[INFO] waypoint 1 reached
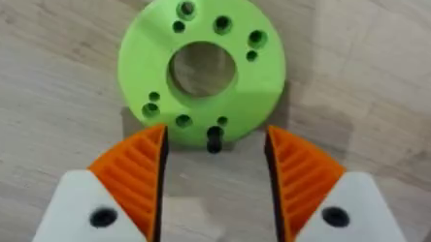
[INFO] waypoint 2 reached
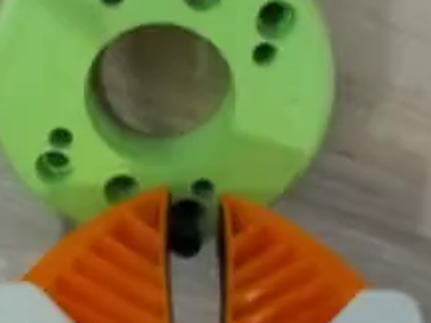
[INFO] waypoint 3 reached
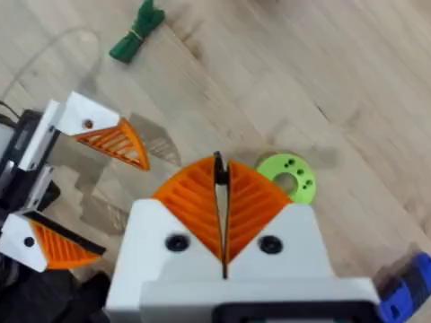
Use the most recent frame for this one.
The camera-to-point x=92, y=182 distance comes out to 500 mm.
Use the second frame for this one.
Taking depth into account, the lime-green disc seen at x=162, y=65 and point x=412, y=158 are 78 mm apart.
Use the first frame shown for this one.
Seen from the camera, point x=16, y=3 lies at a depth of 187 mm.
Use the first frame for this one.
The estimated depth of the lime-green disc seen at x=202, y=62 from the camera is 202 mm.
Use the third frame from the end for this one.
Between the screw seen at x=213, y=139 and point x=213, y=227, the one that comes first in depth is the screw seen at x=213, y=139.
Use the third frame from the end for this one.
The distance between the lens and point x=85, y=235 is 128 mm.
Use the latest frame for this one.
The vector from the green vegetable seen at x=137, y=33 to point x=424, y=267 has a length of 515 mm.
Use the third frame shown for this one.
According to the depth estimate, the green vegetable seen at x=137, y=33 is 464 mm from the camera.
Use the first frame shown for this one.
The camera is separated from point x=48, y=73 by 204 mm.
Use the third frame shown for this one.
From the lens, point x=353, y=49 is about 474 mm away.
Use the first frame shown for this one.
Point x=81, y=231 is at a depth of 131 mm.
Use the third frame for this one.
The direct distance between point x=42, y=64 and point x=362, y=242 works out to 549 mm.
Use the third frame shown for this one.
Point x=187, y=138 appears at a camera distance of 490 mm.
